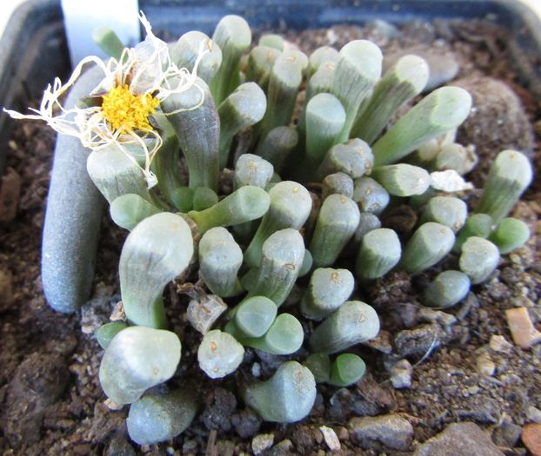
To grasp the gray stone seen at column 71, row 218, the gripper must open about 0.9 centimeters.
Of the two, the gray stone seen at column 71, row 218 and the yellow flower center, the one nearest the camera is the yellow flower center.
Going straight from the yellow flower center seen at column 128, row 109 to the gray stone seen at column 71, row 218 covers 2.9 centimeters.
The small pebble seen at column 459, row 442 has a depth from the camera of 13.7 centimeters.
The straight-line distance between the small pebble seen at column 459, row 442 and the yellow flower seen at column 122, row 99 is 7.0 centimeters.
